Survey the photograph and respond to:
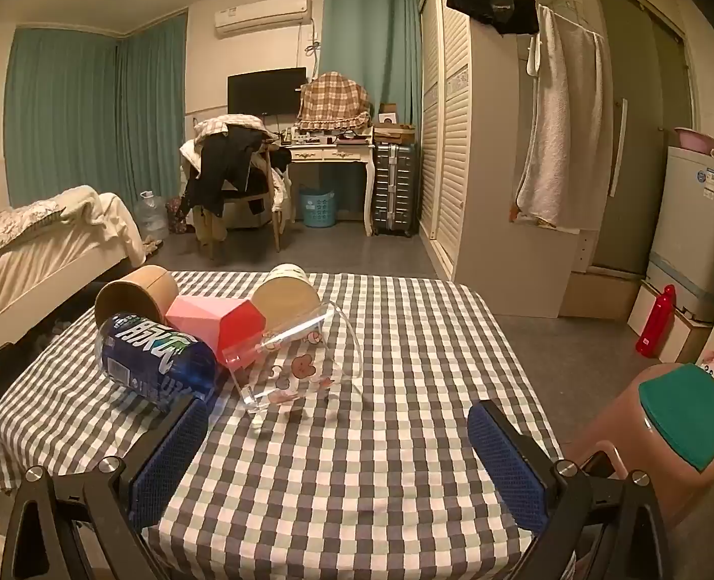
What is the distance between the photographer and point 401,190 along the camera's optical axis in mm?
2232

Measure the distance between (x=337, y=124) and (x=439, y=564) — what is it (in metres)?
2.578

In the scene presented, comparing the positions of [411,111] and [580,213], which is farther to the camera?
[411,111]

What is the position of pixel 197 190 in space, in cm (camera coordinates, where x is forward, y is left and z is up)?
(159.8, 92.2, 59.5)

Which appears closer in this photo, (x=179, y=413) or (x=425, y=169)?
(x=179, y=413)

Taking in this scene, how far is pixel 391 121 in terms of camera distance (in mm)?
2315

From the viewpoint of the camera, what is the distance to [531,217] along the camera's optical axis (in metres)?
1.157

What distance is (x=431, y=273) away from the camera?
1792 mm

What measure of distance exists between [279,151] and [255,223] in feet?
2.439

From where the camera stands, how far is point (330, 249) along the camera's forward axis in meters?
2.122

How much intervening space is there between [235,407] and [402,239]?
220.9cm

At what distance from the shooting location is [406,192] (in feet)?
7.347

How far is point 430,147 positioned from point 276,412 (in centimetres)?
220.5

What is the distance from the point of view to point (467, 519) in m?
0.148

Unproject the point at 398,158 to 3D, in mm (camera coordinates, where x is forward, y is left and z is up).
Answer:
(2125, -305, 953)

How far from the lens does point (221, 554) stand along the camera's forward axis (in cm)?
11.8

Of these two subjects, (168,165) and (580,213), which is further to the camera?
(168,165)

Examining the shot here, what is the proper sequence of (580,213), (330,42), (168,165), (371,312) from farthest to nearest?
1. (168,165)
2. (330,42)
3. (580,213)
4. (371,312)

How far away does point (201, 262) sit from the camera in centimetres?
188.5

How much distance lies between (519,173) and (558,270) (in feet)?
1.643

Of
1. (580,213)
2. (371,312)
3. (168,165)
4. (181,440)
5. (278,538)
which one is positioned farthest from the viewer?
(168,165)

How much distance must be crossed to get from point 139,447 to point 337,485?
0.481 ft

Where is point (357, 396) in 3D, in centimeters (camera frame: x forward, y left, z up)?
(25.2, -0.1, -8.9)
